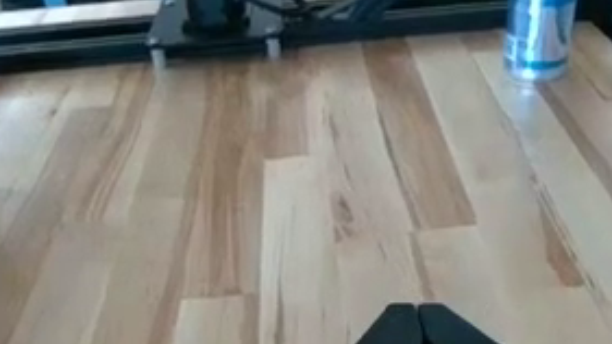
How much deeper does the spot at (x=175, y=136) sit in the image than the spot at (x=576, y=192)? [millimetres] 116
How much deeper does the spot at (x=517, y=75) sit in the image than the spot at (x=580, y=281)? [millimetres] 227
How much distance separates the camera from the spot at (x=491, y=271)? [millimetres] 387
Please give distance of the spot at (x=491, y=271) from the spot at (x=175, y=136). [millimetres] 280
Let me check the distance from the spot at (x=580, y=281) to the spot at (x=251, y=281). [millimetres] 182
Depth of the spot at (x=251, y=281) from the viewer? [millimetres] 400
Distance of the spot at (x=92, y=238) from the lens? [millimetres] 451
